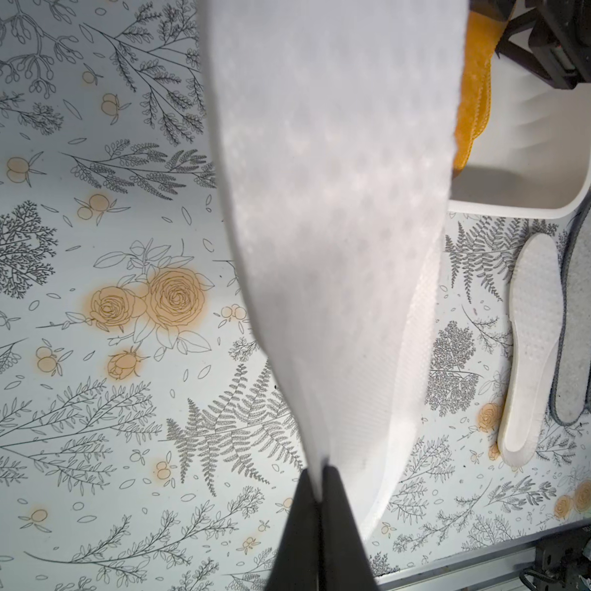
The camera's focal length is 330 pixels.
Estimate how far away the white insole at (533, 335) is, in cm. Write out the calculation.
Actual size ≈ 24.2 cm
Endpoints: (524, 464), (541, 234)
Apparent size = √((541 - 524)² + (464 - 234)²) = 231 px
Depth = focal length × actual size / apparent size = 330 × 24.2 / 231 = 34.6 cm
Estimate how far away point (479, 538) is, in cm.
36.7
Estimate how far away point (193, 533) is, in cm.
26.3
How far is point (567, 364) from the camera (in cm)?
38.9
